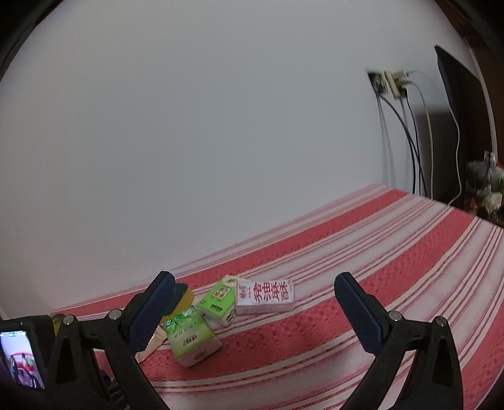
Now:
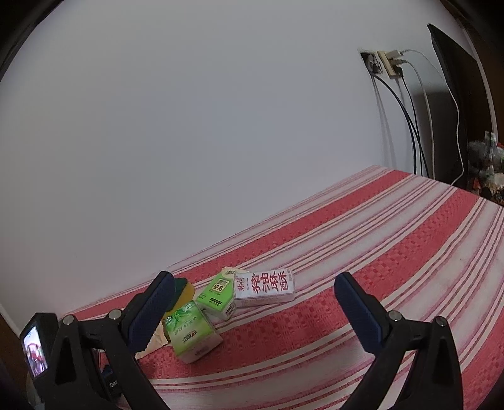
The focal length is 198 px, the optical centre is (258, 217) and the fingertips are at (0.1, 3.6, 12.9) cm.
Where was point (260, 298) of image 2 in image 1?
[261, 306]
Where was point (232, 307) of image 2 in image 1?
[232, 314]
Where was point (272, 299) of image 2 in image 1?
[272, 307]
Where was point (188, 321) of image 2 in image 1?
[188, 326]
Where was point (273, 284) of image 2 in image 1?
[274, 294]
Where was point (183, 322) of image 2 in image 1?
[183, 326]
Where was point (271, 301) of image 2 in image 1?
[270, 310]
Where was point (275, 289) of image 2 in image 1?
[276, 298]
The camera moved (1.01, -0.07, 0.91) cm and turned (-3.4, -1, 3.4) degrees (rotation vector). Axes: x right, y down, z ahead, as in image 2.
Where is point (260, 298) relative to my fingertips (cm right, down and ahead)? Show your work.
Same point in image 1: (261, 306)
Lens distortion: small
Without the rotation = (261, 306) rotated by (3.4, 1, -3.4) degrees = (269, 292)
Shift in x = 269 - 260 = 9 px, too small to triangulate
Depth: about 20.0 cm
Right of the camera: about 0.2 cm
Down from the camera: about 8.7 cm
Offset = (right, down, depth) - fingertips = (0.2, 8.7, 20.0) - (0.1, 3.6, 12.9) = (0.1, 5.1, 7.1) cm
Between the fingers? no
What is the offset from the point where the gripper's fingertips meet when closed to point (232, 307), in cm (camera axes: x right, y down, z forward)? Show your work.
Same point in image 1: (232, 314)
Lens distortion: small
Without the rotation = (232, 314) rotated by (3.4, 1, -3.4) degrees = (241, 301)
Shift in x = 241 - 232 = 9 px, too small to triangulate
Depth: about 21.2 cm
Right of the camera: about -3.1 cm
Down from the camera: about 10.5 cm
Offset = (right, down, depth) - fingertips = (-3.1, 10.5, 21.2) - (0.1, 3.6, 12.9) = (-3.2, 6.9, 8.3) cm
Between the fingers? no
